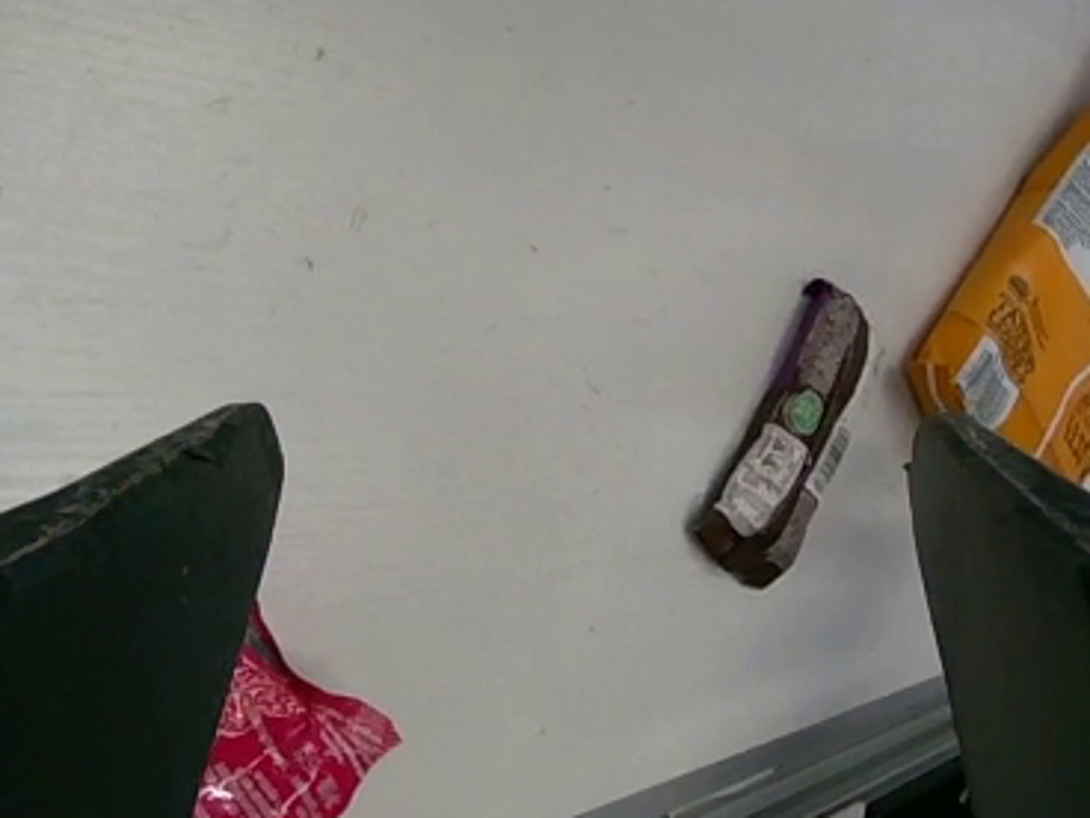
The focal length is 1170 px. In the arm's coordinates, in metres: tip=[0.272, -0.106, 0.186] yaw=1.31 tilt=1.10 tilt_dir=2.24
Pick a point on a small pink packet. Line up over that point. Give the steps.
Small pink packet: at (291, 754)
Spot straight below the gripper: (34, 331)
Error right in the image ≈ 0.048 m
Error up in the image ≈ -0.109 m
Image right, in the arm's axes = (cos(yaw), sin(yaw)) = (cos(1.31), sin(1.31)) = (0.258, 0.966)
Image up, in the arm's axes = (-sin(yaw), cos(yaw)) = (-0.966, 0.258)
Move = error right × image right + error up × image up = 0.048 × (0.258, 0.966) + (-0.109) × (-0.966, 0.258) = (0.118, 0.018) m
Goal = tip + move = (0.272, -0.106) + (0.118, 0.018) = (0.390, -0.088) m
Distance to move = √(0.118² + 0.018²) = 0.119 m
Lined up already (within 0.02 m)? 0.119 ≥ 0.02, so no
